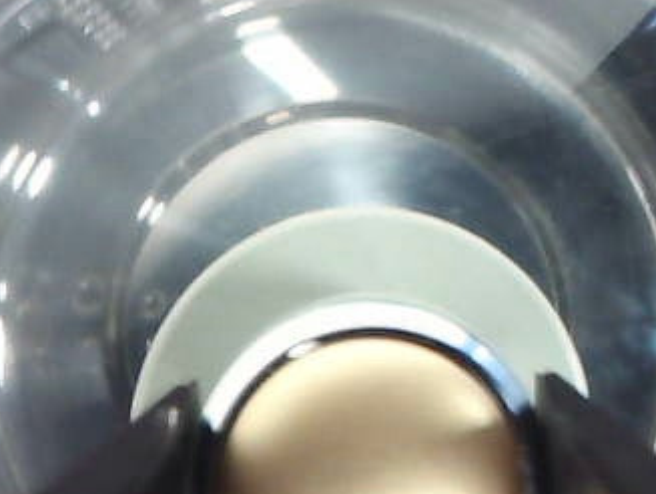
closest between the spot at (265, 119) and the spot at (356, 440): the spot at (356, 440)
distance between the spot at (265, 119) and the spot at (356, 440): 153 mm
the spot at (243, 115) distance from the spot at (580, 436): 165 mm
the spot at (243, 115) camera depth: 252 mm
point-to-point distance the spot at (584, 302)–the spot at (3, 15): 165 mm
